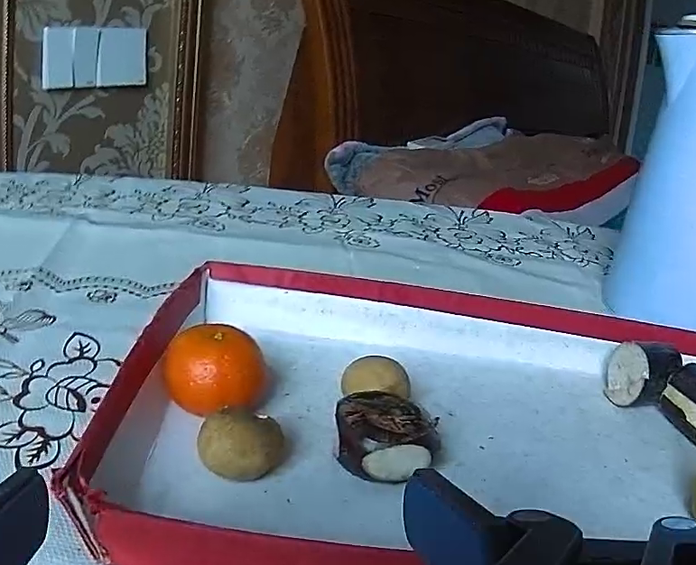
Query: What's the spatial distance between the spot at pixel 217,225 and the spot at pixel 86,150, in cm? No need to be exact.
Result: About 54 centimetres, straight-line.
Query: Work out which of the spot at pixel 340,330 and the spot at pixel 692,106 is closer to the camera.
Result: The spot at pixel 340,330, it seems.
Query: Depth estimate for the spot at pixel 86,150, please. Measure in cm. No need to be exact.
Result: Estimated at 95 centimetres.
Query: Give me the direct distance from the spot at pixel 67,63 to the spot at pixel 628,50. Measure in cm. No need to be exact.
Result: It comes to 296 centimetres.
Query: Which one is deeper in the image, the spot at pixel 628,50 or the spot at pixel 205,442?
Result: I think the spot at pixel 628,50.
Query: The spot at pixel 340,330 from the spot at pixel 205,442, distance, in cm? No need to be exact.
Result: Somewhere around 14 centimetres.
